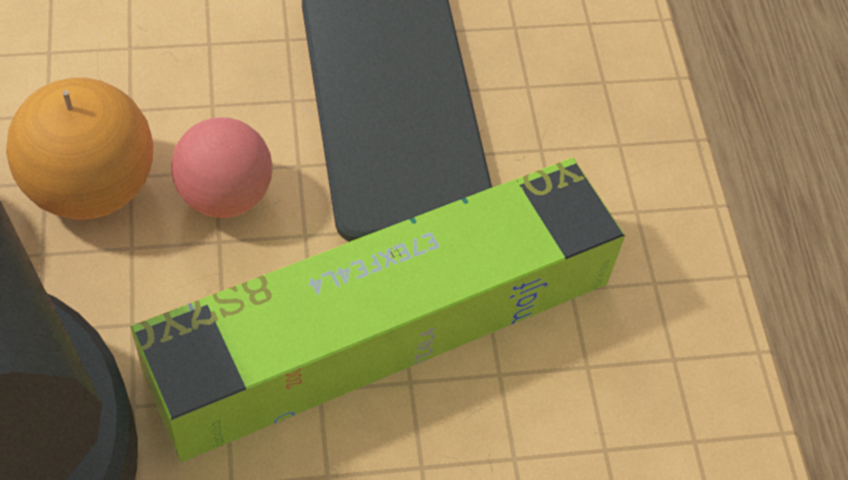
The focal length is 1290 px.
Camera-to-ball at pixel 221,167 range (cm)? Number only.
52.9
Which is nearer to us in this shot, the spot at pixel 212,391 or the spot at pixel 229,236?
spot at pixel 212,391
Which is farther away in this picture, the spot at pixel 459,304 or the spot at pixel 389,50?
spot at pixel 389,50
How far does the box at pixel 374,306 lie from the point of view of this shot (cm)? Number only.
49.7
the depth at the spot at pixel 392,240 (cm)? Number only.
51.3
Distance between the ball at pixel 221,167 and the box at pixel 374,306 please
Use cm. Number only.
9.1
